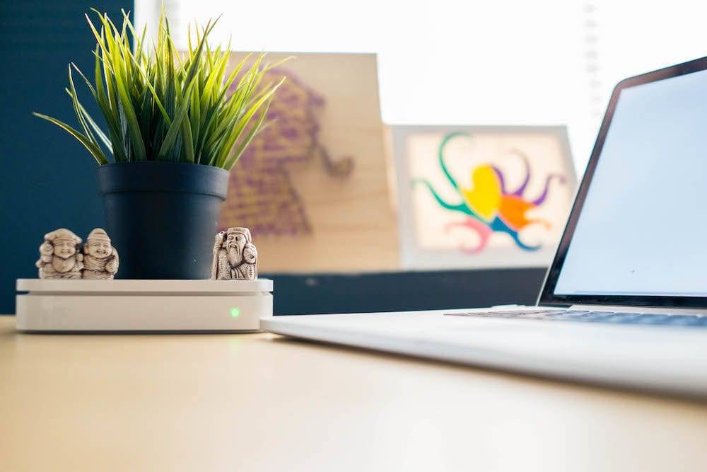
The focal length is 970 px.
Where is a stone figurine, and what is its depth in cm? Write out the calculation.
Position in the image: (235, 255)
Edge pixels: (234, 279), (235, 228)
Apparent size = √((235 - 234)² + (279 - 228)²) = 51 px
Physical size ≈ 3.5 cm
Depth = focal length · physical size / apparent size = 970 · 3.5 / 51 = 66.6 cm
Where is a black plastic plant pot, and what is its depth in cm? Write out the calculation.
Position in the image: (162, 216)
Edge pixels: (119, 163), (208, 277)
Apparent size = √((208 - 119)² + (277 - 163)²) = 145 px
Physical size ≈ 9.9 cm
Depth = focal length · physical size / apparent size = 970 · 9.9 / 145 = 66.2 cm
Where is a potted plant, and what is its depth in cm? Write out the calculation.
Position in the image: (165, 142)
Edge pixels: (165, 19), (165, 278)
Apparent size = 278 - 19 = 259 px
Physical size ≈ 17.9 cm
Depth = focal length · physical size / apparent size = 970 · 17.9 / 259 = 67.0 cm
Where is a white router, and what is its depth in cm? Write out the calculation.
Position in the image: (143, 304)
Edge pixels: (18, 304), (270, 304)
Apparent size = 270 - 18 = 252 px
Physical size ≈ 16.2 cm
Depth = focal length · physical size / apparent size = 970 · 16.2 / 252 = 62.4 cm
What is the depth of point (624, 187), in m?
0.61
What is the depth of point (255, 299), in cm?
63.8
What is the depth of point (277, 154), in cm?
98.8
